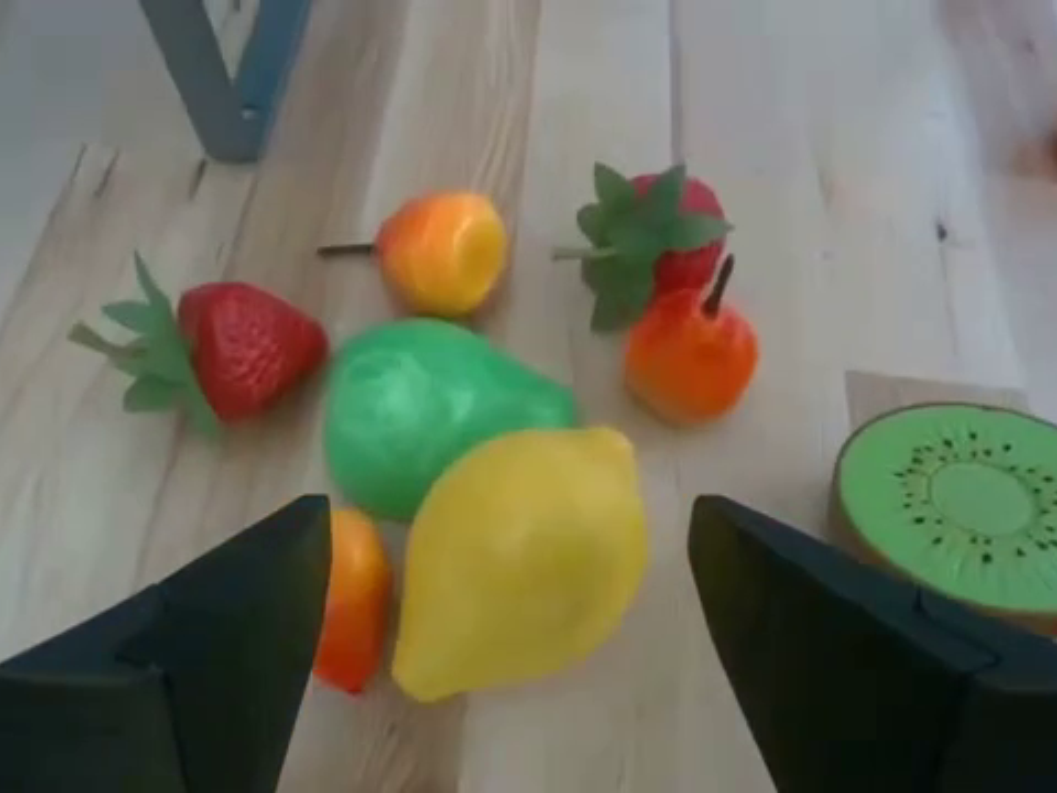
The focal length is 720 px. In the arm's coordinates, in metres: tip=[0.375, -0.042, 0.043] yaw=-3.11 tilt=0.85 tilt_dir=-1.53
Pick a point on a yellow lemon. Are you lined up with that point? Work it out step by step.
Yellow lemon: pixel (518, 558)
Going straight down, the gripper lands at: (517, 556)
Gap right in the image ~ 0.000 m
Gap up in the image ~ 0.000 m
Image right, in the arm's axes = (cos(yaw), sin(yaw)) = (cos(-3.11), sin(-3.11)) = (-1.000, -0.032)
Image up, in the arm's axes = (-sin(yaw), cos(yaw)) = (0.032, -1.000)
Move = gap right * image right + gap up * image up = 0.000 * (-1.000, -0.032) + 0.000 * (0.032, -1.000) = (0.000, 0.000) m
Goal = tip + move = (0.375, -0.042) + (0.000, 0.000) = (0.375, -0.042) m
Length of the move = sqrt(0.000**2 + 0.000**2) = 0.000 m
Lined up (within 0.02 m)? 0.000 < 0.02, so yes
